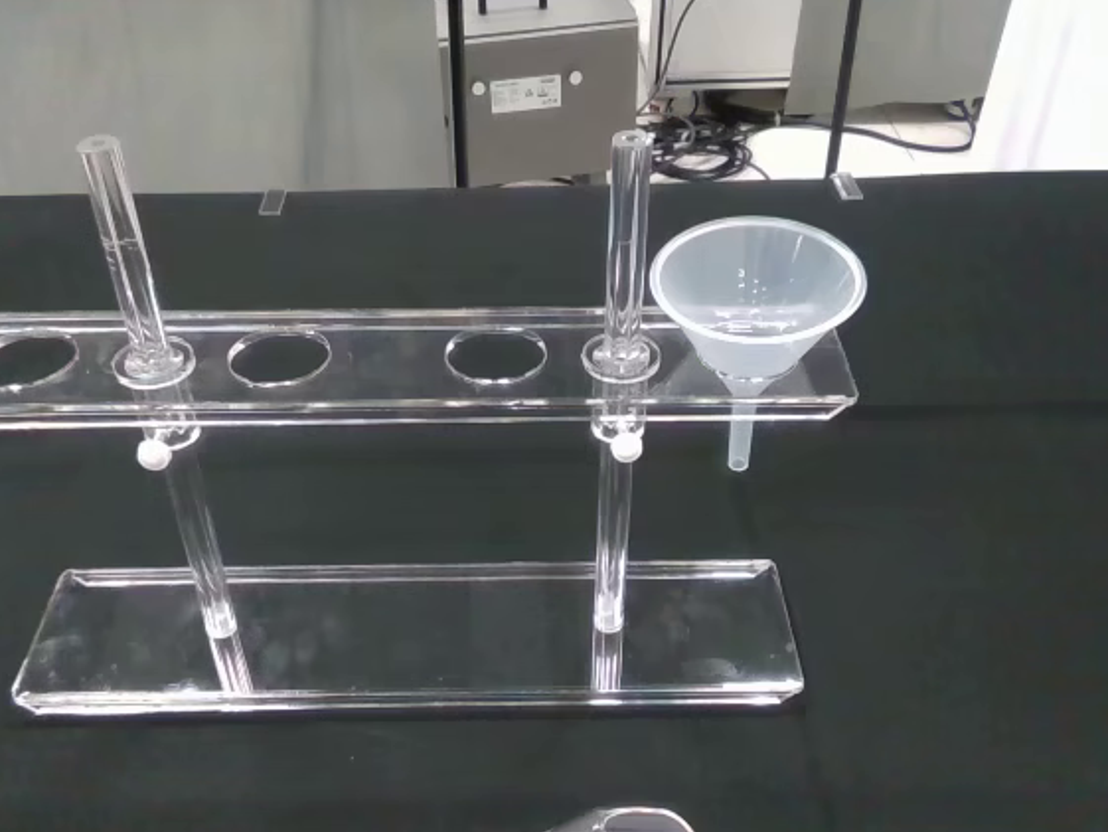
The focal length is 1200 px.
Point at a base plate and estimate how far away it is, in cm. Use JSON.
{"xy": [413, 635], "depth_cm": 65.1}
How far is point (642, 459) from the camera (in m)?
0.770
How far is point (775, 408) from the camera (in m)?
0.510
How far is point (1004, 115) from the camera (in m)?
1.564
